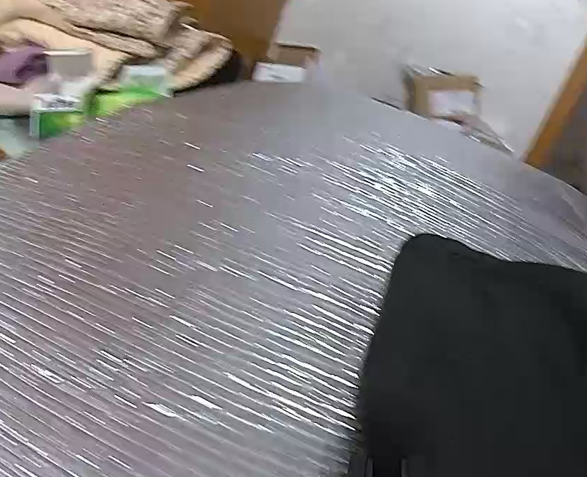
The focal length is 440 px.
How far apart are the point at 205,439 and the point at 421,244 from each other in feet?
0.586

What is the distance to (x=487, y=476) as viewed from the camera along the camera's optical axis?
116mm

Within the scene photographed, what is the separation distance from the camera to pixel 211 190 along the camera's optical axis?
0.273 meters

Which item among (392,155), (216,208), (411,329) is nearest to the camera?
(411,329)

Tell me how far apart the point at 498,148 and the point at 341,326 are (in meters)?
1.189

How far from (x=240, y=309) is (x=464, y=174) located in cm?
34.9

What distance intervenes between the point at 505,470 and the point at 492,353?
60mm

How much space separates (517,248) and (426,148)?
0.678 feet

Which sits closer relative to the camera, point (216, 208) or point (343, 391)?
point (343, 391)

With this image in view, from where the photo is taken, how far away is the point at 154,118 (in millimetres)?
377

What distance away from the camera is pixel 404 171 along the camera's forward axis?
39.2 centimetres

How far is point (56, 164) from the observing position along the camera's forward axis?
0.278 m

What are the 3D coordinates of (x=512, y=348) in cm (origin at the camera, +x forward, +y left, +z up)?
(17.3, -9.8, -4.7)

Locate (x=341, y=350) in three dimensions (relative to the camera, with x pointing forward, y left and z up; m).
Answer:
(0.175, -0.019, -0.046)

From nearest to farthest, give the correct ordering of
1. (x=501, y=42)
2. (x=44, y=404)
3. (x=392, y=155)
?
(x=44, y=404), (x=392, y=155), (x=501, y=42)

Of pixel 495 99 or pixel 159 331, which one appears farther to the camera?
pixel 495 99

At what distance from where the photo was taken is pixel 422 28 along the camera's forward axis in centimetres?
130.0

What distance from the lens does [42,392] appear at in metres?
0.129

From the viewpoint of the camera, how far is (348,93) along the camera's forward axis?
2.177ft

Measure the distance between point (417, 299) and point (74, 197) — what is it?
20.5cm

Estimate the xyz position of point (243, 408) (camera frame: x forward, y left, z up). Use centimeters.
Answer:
(14.1, 1.8, -5.7)

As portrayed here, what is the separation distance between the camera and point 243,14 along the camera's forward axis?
1.152m

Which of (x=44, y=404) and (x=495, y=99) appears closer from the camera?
(x=44, y=404)
